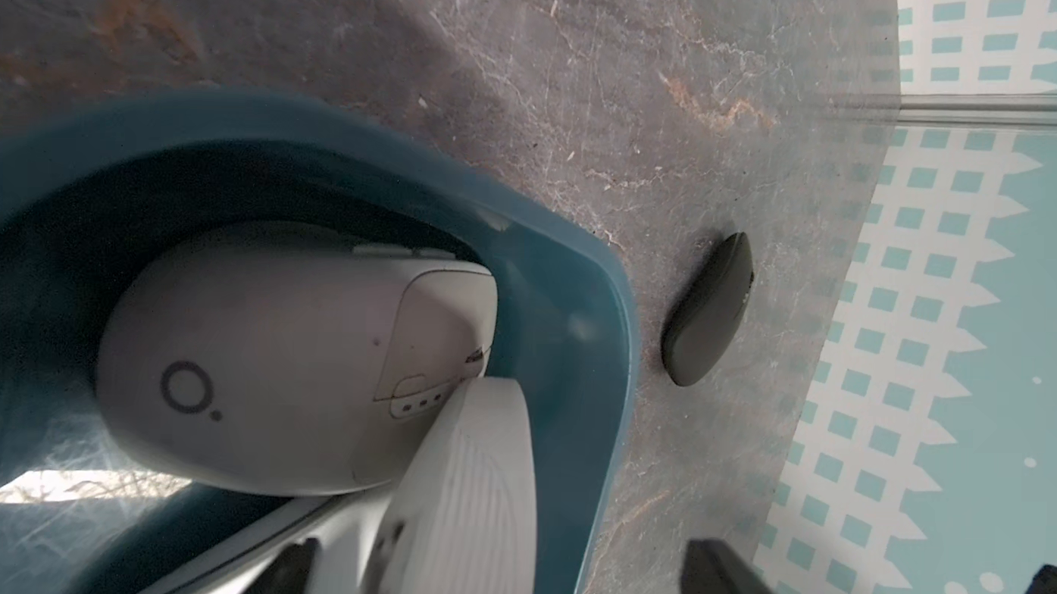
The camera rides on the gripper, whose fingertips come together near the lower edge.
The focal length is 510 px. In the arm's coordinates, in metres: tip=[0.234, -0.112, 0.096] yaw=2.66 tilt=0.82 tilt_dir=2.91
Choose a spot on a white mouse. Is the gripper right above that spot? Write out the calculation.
White mouse: pixel (288, 347)
Where the gripper would land: (495, 575)
Offset right in the image ≈ -0.014 m
Offset up in the image ≈ 0.033 m
Image right, in the arm's axes = (cos(yaw), sin(yaw)) = (cos(2.66), sin(2.66)) = (-0.886, 0.463)
Image up, in the arm's axes = (-sin(yaw), cos(yaw)) = (-0.463, -0.886)
Move = offset right × image right + offset up × image up = -0.014 × (-0.886, 0.463) + 0.033 × (-0.463, -0.886) = (-0.003, -0.036) m
Goal = tip + move = (0.234, -0.112) + (-0.003, -0.036) = (0.231, -0.148) m
Length of the move = √((-0.003)² + (-0.036)²) = 0.036 m
Lined up (within 0.02 m)? 0.036 ≥ 0.02, so no
